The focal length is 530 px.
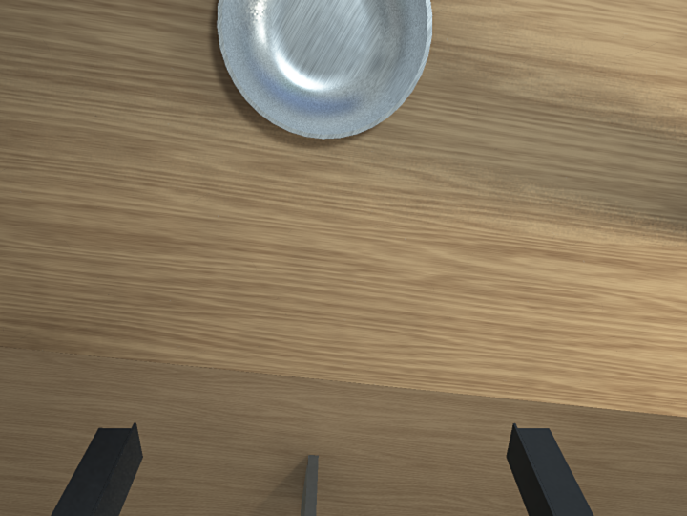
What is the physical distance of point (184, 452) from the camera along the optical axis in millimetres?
1702

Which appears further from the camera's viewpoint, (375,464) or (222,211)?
(375,464)

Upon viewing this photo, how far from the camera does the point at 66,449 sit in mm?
1691

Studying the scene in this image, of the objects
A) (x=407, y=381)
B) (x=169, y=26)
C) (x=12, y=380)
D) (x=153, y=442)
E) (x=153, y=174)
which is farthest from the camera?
(x=153, y=442)

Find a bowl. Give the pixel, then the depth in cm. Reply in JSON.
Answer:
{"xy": [324, 59], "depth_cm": 37.2}

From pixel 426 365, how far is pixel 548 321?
0.384 ft

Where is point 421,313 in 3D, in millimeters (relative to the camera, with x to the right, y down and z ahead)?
(70, 50, 473)

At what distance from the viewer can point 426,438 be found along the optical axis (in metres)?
1.68

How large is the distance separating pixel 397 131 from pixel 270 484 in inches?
64.73

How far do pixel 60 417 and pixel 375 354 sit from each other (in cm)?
150.6

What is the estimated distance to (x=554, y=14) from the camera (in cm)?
36.4

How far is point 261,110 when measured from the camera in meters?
0.36

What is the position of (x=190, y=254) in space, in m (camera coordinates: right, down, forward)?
(-0.129, -0.003, 0.444)

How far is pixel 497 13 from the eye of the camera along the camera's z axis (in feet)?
1.19

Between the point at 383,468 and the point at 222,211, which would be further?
the point at 383,468

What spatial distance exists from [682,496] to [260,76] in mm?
2125

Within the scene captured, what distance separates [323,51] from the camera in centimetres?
36.9

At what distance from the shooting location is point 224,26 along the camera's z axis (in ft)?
1.11
